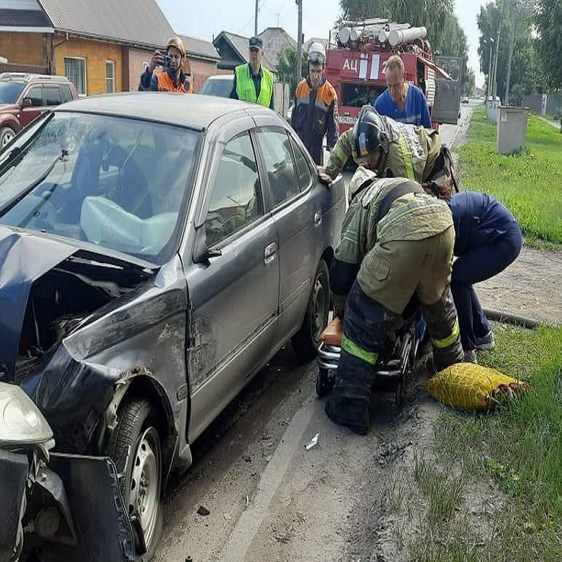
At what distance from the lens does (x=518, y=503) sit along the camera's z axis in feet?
11.7

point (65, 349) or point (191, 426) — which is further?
point (191, 426)

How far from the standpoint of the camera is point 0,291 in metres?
2.86

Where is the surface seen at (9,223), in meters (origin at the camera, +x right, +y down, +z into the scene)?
(-1.29, -0.27, 3.73)

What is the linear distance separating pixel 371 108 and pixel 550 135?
32948 mm

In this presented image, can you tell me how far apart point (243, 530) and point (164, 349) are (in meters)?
0.97

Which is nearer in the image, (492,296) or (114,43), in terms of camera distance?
(492,296)

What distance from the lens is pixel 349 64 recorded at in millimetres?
17938

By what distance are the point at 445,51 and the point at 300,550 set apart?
68800 mm

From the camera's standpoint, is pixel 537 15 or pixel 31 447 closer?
pixel 31 447

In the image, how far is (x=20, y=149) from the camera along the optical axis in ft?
14.2

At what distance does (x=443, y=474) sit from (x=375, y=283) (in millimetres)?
1100

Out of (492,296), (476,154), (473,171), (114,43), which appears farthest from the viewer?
(114,43)

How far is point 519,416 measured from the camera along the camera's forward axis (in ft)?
14.1

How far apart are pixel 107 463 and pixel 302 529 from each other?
1331 millimetres

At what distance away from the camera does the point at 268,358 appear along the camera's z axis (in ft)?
15.1

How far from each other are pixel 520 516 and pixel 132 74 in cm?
3313

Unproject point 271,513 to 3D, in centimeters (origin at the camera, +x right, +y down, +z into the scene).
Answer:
(-4, 110, 371)

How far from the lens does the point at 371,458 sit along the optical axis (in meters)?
4.27

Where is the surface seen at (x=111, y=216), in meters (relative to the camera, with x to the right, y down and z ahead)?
(-0.80, -0.31, 3.71)

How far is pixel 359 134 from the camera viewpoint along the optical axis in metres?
4.83

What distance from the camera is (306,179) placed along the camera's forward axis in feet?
17.5

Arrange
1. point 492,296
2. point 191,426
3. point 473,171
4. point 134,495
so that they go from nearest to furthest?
point 134,495, point 191,426, point 492,296, point 473,171
